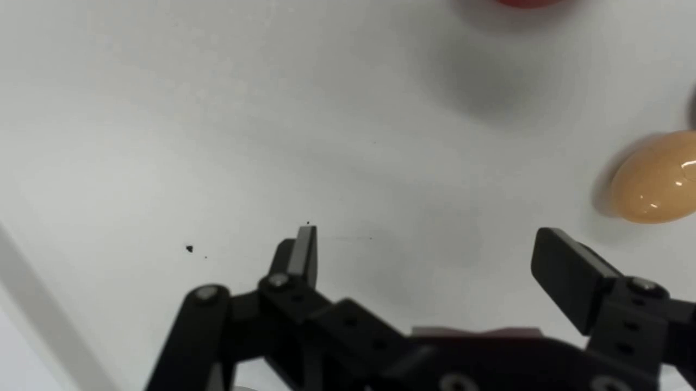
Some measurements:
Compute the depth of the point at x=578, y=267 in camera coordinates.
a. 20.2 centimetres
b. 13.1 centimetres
b
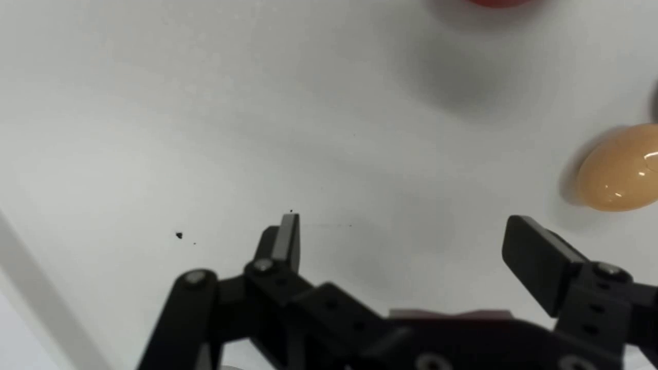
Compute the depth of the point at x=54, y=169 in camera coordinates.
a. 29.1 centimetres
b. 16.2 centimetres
a
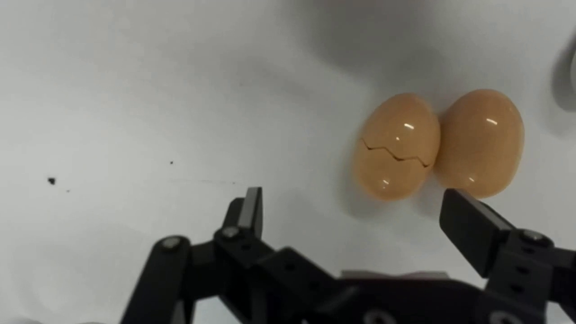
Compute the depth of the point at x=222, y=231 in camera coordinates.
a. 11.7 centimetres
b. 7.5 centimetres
a
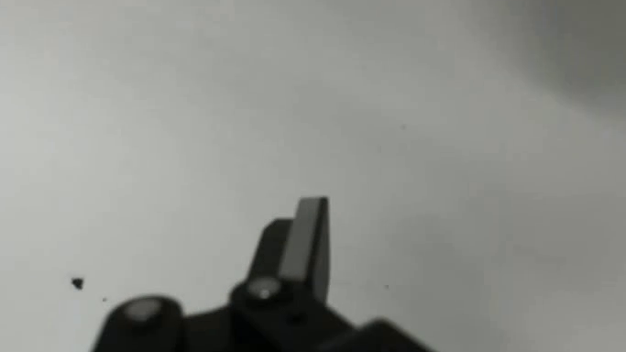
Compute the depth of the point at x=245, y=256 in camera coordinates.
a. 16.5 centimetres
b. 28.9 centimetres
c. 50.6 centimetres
b
